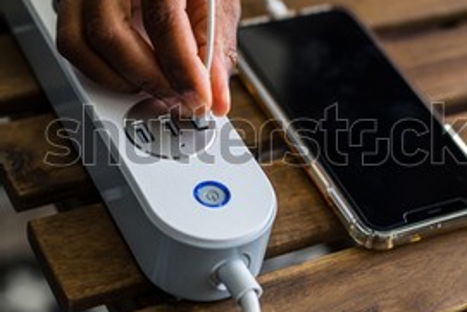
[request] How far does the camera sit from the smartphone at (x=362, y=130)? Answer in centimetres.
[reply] About 81.3 centimetres from the camera.
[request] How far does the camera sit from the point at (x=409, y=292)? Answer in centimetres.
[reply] About 75.3 centimetres from the camera.
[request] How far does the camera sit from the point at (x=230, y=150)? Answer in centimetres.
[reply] About 76.1 centimetres from the camera.
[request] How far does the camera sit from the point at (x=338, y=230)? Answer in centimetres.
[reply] About 78.1 centimetres from the camera.
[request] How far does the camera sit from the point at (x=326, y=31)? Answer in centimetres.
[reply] About 87.6 centimetres from the camera.
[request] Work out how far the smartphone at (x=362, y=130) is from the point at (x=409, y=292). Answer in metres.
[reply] They're about 0.096 metres apart.
